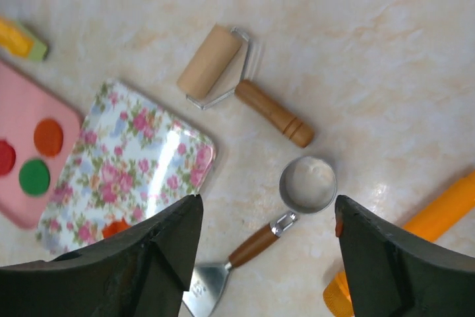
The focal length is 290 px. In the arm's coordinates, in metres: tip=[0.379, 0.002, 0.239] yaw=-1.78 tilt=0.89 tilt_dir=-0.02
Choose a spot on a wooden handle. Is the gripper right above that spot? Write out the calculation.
Wooden handle: at (296, 130)
Where the gripper would land: (309, 176)
Offset right in the image ≈ -0.013 m
Offset up in the image ≈ 0.058 m
Image right, in the arm's axes = (cos(yaw), sin(yaw)) = (cos(-1.78), sin(-1.78)) = (-0.208, -0.978)
Image up, in the arm's axes = (-sin(yaw), cos(yaw)) = (0.978, -0.208)
Move = offset right × image right + offset up × image up = -0.013 × (-0.208, -0.978) + 0.058 × (0.978, -0.208) = (0.059, 0.001) m
Target = tip + move = (0.379, 0.002) + (0.059, 0.001) = (0.438, 0.003) m
Length of the move = √(0.059² + 0.001²) = 0.059 m
Lined up (within 0.02 m)? 0.059 ≥ 0.02, so no
